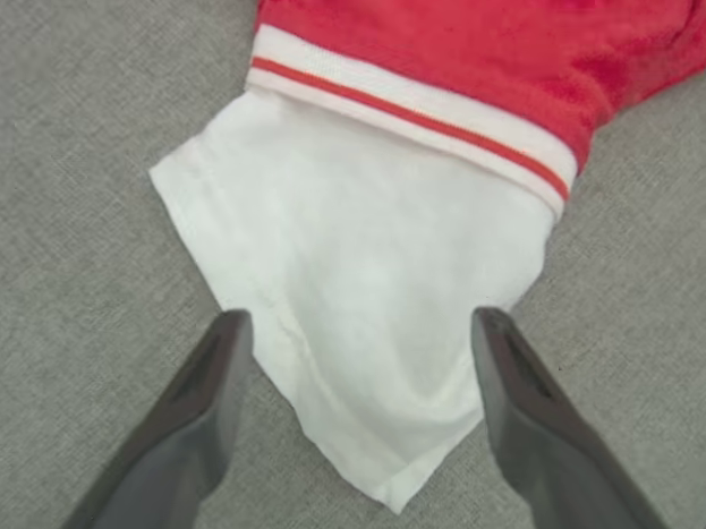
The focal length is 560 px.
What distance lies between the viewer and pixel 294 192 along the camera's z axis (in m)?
0.16

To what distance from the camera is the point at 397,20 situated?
168mm

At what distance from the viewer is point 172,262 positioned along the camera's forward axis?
0.17 m

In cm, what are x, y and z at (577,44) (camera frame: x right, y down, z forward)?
(6.5, -6.4, 16.3)

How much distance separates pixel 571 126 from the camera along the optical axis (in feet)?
0.52

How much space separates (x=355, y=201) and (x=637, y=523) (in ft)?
0.39

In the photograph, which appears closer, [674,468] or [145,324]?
[145,324]

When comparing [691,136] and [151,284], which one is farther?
[691,136]

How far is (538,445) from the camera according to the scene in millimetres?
77

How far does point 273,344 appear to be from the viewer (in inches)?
6.55

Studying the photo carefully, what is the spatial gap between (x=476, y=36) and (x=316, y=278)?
8.5cm

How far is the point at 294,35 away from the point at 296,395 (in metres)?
0.11

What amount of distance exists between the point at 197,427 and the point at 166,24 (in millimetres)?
149

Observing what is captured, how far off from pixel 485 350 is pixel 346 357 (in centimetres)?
7.3

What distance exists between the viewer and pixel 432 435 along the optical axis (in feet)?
0.56

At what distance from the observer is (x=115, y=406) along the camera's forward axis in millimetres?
163

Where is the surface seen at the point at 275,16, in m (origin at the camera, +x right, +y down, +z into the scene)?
(-0.023, -0.075, 0.169)

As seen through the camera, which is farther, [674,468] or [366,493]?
[674,468]

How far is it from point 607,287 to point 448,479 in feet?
0.29

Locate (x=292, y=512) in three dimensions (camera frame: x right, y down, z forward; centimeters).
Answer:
(-1.9, 7.9, 17.1)

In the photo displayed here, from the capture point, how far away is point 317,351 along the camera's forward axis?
0.17 m
